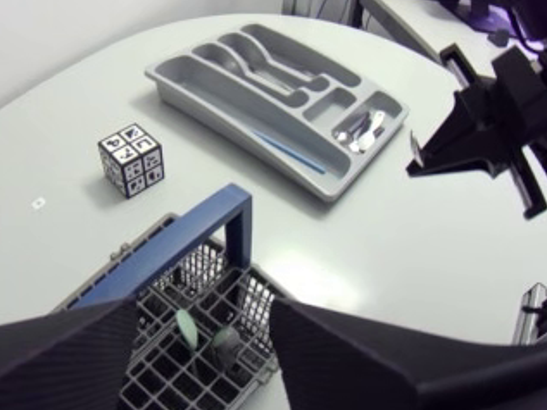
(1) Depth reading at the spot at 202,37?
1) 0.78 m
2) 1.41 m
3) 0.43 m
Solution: 1
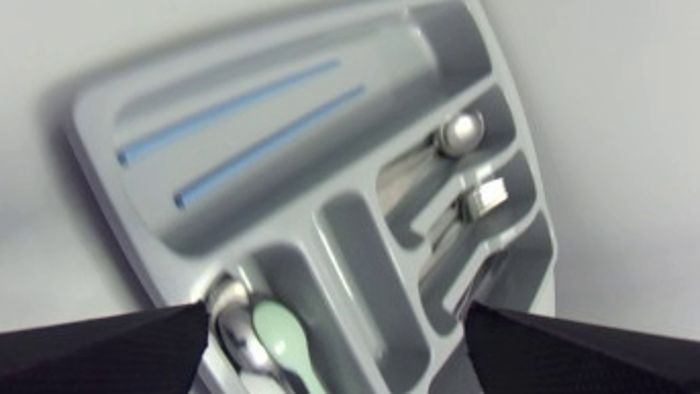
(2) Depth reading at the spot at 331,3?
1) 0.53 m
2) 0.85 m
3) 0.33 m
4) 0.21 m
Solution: 3
